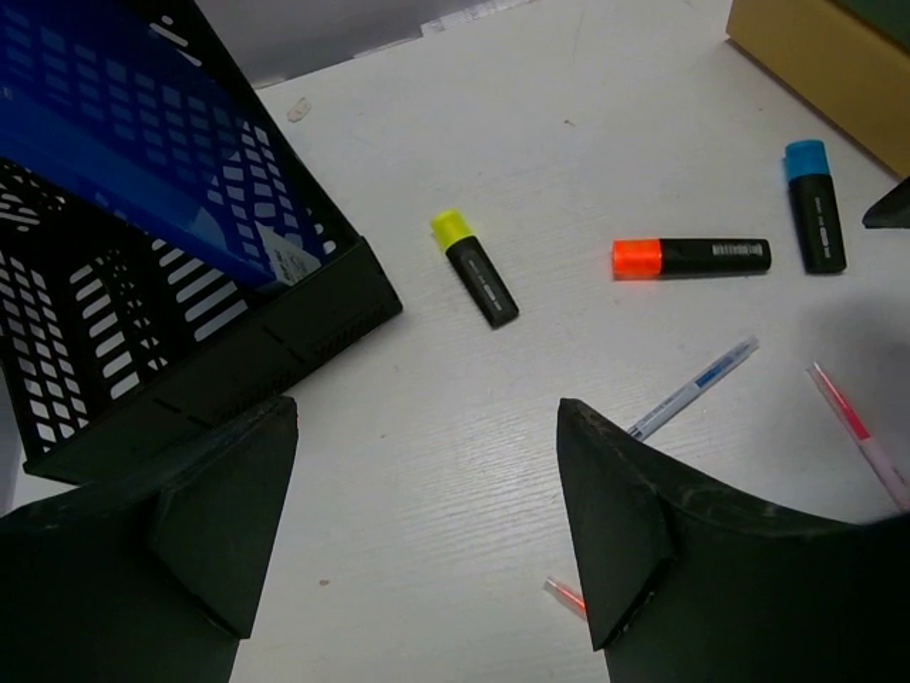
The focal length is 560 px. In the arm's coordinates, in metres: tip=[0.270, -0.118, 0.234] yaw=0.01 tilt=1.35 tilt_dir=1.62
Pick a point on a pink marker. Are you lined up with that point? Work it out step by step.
Pink marker: at (889, 475)
Spot straight below the gripper: (500, 533)
Gap right in the image ≈ 0.227 m
Gap up in the image ≈ 0.026 m
Image right, in the arm's axes = (cos(yaw), sin(yaw)) = (cos(0.01), sin(0.01)) = (1.000, 0.010)
Image up, in the arm's axes = (-sin(yaw), cos(yaw)) = (-0.010, 1.000)
Move = gap right · image right + gap up · image up = 0.227 · (1.000, 0.010) + 0.026 · (-0.010, 1.000) = (0.227, 0.028) m
Target = tip + move = (0.270, -0.118) + (0.227, 0.028) = (0.497, -0.090) m
Distance to move = √(0.227² + 0.028²) = 0.229 m
Lined up (within 0.02 m)? 0.229 ≥ 0.02, so no
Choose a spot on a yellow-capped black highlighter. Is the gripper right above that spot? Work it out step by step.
Yellow-capped black highlighter: at (459, 245)
Spot straight below the gripper: (500, 533)
Gap right in the image ≈ -0.021 m
Gap up in the image ≈ 0.208 m
Image right, in the arm's axes = (cos(yaw), sin(yaw)) = (cos(0.01), sin(0.01)) = (1.000, 0.010)
Image up, in the arm's axes = (-sin(yaw), cos(yaw)) = (-0.010, 1.000)
Move = gap right · image right + gap up · image up = -0.021 · (1.000, 0.010) + 0.208 · (-0.010, 1.000) = (-0.023, 0.208) m
Target = tip + move = (0.270, -0.118) + (-0.023, 0.208) = (0.247, 0.090) m
Distance to move = √((-0.023)² + 0.208²) = 0.209 m
Lined up (within 0.02 m)? 0.209 ≥ 0.02, so no
